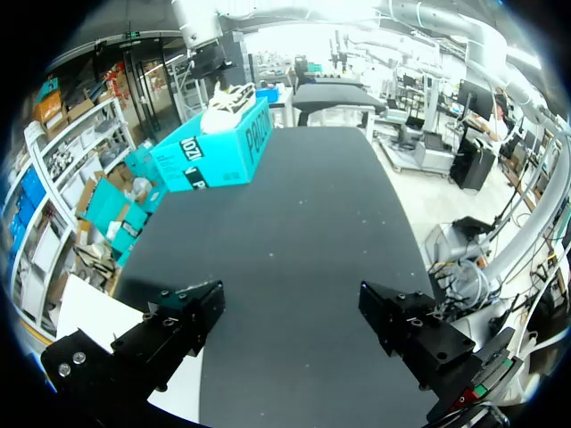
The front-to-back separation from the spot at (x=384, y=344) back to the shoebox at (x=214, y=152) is 13.7 in.
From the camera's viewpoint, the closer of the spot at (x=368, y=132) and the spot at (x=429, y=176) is the spot at (x=368, y=132).
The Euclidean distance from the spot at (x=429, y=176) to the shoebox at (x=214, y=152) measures 83.0 in.
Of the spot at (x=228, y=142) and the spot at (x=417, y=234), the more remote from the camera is the spot at (x=417, y=234).
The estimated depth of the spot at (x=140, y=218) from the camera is 40.3 in.
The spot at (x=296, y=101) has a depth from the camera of 46.4 in.
